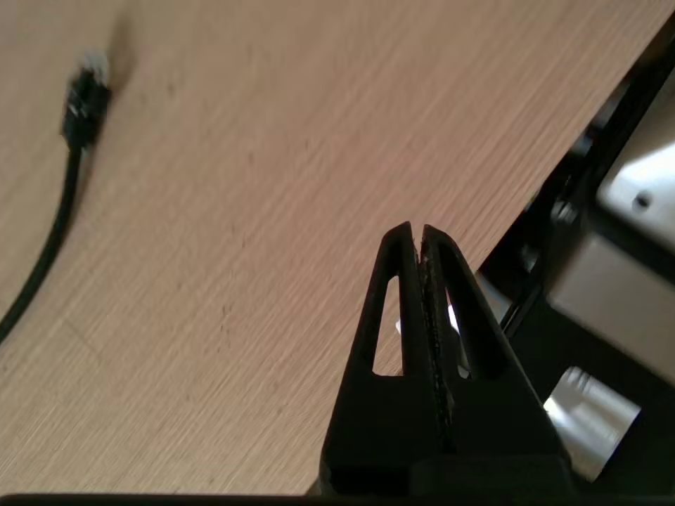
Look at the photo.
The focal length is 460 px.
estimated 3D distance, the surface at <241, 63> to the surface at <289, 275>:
10 cm
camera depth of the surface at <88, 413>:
22 cm
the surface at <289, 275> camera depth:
22 cm
